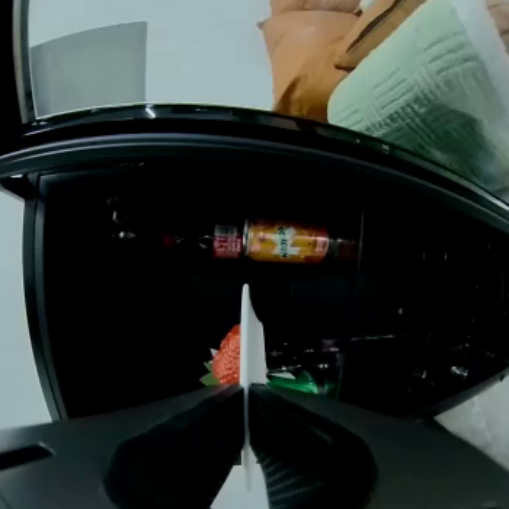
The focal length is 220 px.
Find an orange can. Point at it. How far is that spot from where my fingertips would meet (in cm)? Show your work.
Where the fingertips would meet: at (236, 384), depth ≈ 10.7 cm
Orange can: at (269, 242), depth ≈ 27.3 cm
Forward = object depth − fingertip depth = 27.3 − 10.7 = 16.6 cm
Right of the fingertips ≈ 3.2 cm
Down from the fingertips ≈ -10.3 cm
Distance = √(forward² + right² + down²) = √(16.6² + 3.2² + (-10.3)²) = 19.8 cm
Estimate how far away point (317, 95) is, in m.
0.41
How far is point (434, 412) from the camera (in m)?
0.30
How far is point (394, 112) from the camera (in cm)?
27.7
